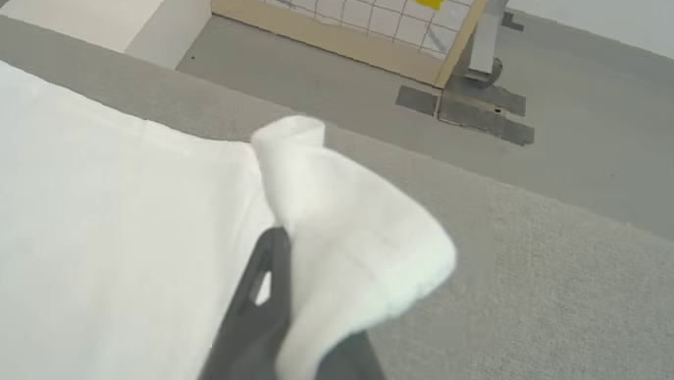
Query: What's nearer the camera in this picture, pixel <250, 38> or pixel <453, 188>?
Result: Pixel <453, 188>.
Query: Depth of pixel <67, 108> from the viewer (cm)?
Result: Roughly 34.5 cm.
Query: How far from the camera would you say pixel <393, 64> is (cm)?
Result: Roughly 85.2 cm.
